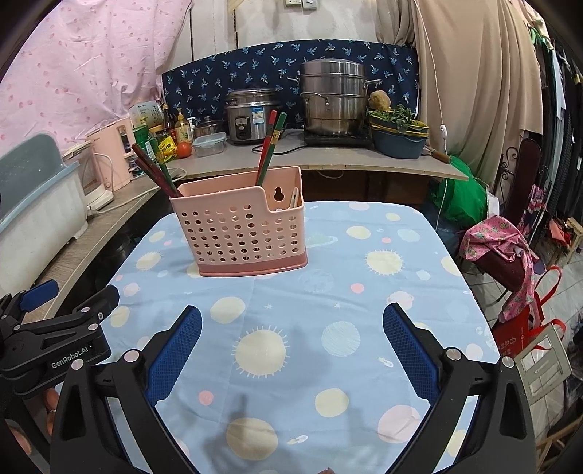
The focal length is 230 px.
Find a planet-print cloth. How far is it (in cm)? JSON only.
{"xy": [292, 364], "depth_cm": 23.5}
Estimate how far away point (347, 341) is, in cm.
25.2
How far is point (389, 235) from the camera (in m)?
0.414
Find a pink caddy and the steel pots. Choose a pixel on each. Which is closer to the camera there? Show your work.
Pink caddy: at (241, 233), depth ≈ 31.3 cm
Steel pots: at (333, 97), depth ≈ 70.5 cm
Compare the depths: 31.3 < 70.5
Closer: pink caddy
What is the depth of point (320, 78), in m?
0.676
